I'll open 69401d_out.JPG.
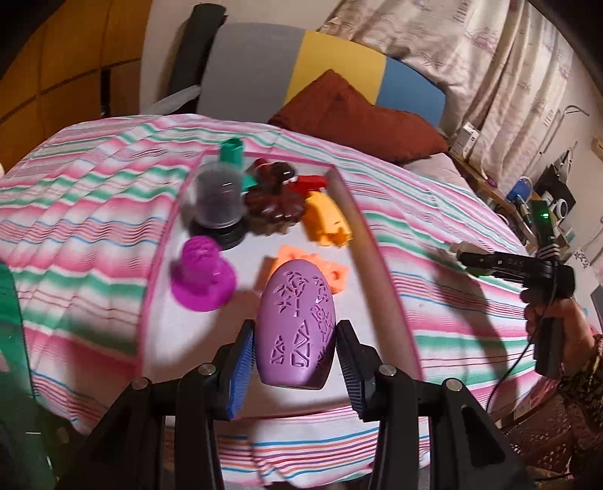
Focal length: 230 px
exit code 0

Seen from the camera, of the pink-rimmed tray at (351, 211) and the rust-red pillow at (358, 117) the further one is the rust-red pillow.
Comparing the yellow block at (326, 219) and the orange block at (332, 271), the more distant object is the yellow block.
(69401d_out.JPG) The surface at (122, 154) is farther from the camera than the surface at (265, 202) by 0.065 meters.
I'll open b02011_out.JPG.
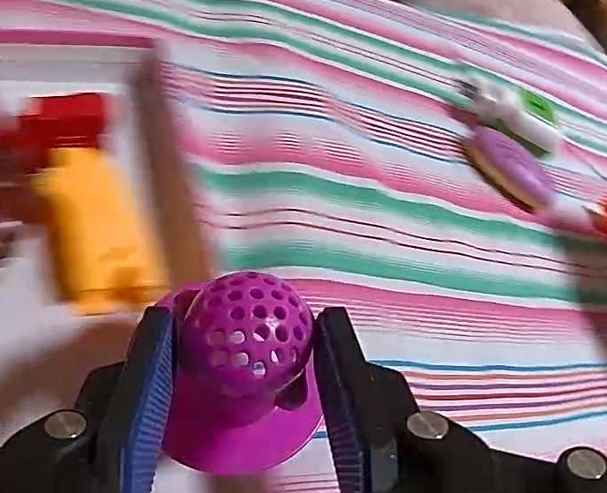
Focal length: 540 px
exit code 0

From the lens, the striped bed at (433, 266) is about 0.280 meters away.
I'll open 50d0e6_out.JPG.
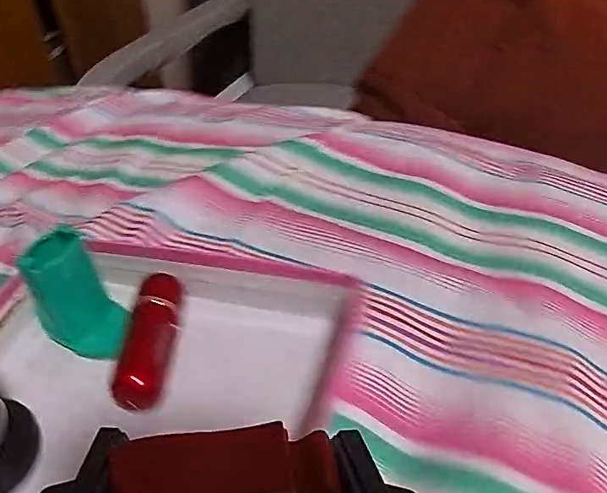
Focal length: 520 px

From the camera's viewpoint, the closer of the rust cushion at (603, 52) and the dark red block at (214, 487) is the dark red block.
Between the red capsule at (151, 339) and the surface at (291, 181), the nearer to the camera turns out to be the red capsule at (151, 339).
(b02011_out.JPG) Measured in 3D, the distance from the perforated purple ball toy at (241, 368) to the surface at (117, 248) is 0.097 meters.
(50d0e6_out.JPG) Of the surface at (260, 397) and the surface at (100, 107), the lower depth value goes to the surface at (260, 397).
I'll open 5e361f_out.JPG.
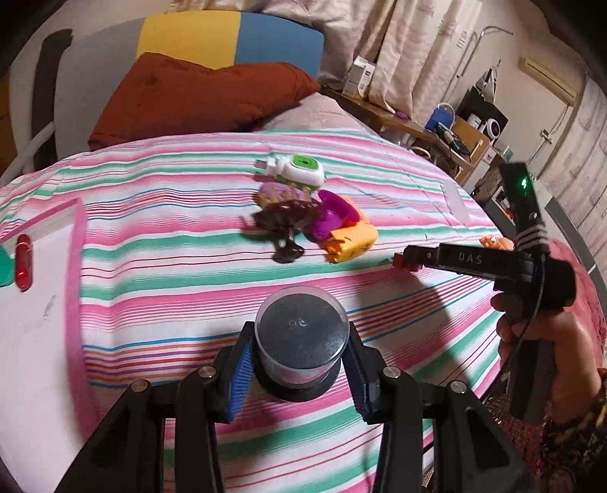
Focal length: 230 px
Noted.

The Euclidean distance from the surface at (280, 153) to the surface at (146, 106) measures 0.324 meters.
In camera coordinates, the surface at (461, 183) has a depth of 1.652 meters.
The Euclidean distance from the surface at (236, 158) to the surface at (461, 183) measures 2.147 meters.
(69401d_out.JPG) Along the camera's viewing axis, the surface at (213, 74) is 0.693 meters out.
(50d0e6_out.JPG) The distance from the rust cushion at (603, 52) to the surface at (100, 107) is 0.483 meters.
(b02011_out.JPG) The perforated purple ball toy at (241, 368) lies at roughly 0.105 meters from the camera.
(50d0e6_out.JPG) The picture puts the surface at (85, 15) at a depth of 1.135 meters.
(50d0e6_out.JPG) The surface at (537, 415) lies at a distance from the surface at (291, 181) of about 0.214 meters.
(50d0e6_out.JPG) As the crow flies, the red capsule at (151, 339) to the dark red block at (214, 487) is 0.141 meters.
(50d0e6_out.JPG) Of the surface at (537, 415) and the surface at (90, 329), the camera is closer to the surface at (537, 415).
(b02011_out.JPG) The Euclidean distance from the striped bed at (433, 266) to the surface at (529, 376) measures 0.079 meters.
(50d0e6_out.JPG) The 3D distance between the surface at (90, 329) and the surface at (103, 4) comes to 1.232 meters.
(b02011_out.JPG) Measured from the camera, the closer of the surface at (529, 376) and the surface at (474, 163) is the surface at (529, 376).
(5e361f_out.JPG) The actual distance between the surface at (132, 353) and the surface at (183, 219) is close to 0.141 meters.
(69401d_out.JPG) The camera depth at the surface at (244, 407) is 0.127 meters.
